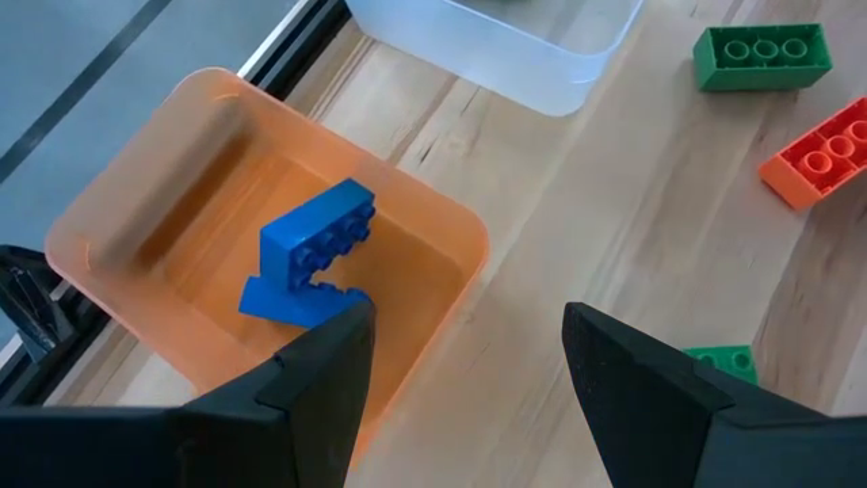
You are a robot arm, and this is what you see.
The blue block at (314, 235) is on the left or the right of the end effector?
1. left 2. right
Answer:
1.
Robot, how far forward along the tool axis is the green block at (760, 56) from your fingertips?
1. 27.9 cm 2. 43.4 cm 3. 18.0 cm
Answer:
3.
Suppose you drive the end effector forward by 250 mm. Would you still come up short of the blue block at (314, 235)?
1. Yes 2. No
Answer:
2.
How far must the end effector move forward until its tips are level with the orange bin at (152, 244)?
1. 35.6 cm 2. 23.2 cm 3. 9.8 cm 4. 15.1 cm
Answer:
4.
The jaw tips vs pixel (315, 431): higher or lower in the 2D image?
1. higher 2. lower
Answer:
1.
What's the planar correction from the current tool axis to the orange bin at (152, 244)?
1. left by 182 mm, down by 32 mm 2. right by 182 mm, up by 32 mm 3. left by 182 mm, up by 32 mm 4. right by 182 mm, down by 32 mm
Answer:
1.
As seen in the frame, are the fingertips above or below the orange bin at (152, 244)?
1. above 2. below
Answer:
2.
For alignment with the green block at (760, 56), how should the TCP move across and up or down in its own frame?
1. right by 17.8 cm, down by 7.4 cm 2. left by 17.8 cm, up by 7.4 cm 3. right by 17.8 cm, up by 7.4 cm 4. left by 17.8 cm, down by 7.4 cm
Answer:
3.
